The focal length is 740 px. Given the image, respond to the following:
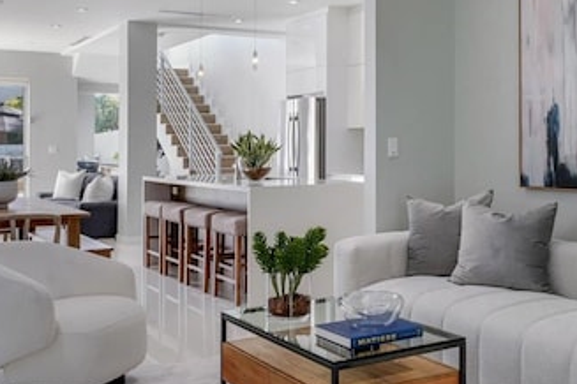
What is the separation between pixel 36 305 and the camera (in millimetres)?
3523

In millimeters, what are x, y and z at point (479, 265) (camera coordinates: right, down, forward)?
(1026, 393, 3971)

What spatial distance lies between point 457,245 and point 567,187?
2.42 ft

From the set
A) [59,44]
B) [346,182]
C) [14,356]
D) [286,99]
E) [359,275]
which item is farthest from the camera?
[59,44]

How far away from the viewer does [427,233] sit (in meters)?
4.39

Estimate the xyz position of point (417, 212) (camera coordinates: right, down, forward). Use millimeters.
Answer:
(781, 122, 4470)

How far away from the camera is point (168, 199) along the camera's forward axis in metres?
7.94

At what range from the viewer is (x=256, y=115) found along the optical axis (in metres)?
11.6

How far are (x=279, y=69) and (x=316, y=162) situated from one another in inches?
128

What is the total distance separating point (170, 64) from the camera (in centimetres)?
1218

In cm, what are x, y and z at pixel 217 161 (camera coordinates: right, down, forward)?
(-96, -43, 1029)

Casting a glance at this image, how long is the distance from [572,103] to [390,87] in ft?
3.86

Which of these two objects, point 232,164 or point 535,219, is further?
point 232,164

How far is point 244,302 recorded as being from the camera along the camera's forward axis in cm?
600

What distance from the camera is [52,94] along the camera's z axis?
41.8 ft

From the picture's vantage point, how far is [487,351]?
3.46m

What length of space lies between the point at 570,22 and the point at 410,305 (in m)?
1.92

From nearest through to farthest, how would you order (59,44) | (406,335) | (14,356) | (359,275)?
(406,335), (14,356), (359,275), (59,44)

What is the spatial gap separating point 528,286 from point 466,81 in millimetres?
1726

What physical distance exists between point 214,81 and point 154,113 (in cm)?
273

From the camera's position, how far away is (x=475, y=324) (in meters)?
3.52

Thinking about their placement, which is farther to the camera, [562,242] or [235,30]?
[235,30]

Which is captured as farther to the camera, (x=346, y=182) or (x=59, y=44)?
(x=59, y=44)
